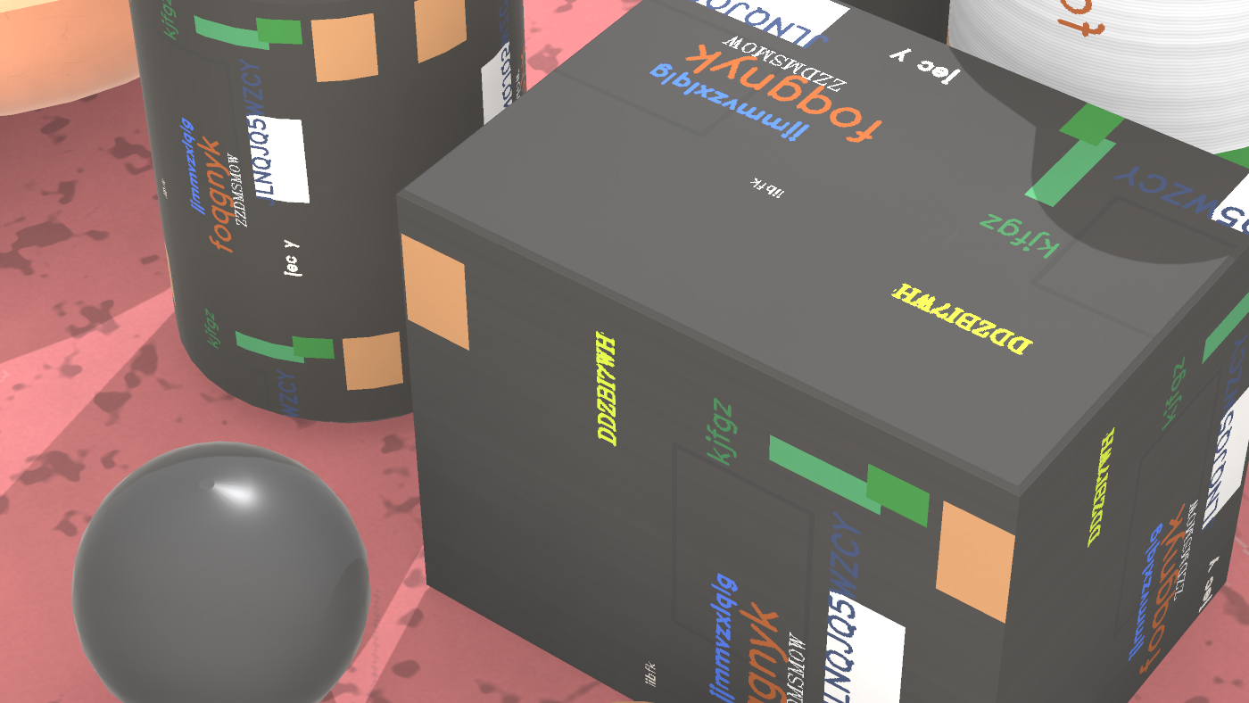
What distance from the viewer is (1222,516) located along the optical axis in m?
0.43

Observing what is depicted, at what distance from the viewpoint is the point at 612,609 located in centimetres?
42.4

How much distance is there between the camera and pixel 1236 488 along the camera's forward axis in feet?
1.42

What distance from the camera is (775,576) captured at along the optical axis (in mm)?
395

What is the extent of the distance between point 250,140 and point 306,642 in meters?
0.08

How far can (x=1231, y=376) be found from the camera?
0.41 meters

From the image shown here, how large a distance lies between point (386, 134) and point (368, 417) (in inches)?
2.23

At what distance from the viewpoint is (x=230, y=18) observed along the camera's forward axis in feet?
1.38

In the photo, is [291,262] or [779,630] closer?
[779,630]

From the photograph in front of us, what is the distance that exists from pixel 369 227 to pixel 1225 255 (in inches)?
5.19

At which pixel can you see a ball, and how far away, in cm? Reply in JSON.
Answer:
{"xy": [220, 581], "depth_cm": 40.2}

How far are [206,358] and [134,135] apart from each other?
0.08 m

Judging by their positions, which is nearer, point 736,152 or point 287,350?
point 736,152

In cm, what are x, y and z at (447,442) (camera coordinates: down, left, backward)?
(1.3, 2.6, -42.6)

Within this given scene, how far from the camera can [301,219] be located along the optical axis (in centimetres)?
44.4

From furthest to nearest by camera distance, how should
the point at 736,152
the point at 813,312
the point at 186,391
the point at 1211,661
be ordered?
the point at 186,391
the point at 1211,661
the point at 736,152
the point at 813,312

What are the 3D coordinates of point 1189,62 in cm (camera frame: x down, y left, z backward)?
(-4.1, -8.1, -42.0)

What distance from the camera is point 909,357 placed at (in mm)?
373
